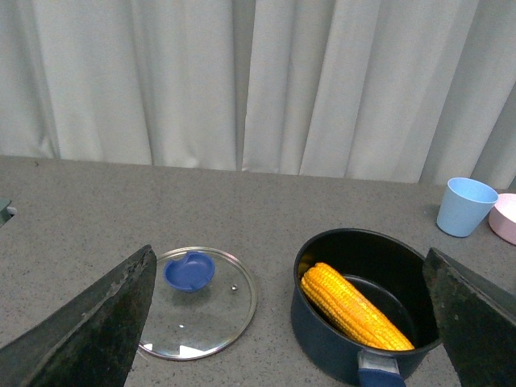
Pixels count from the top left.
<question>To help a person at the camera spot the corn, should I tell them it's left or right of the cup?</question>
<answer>left</answer>
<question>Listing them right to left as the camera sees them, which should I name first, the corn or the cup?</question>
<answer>the cup</answer>
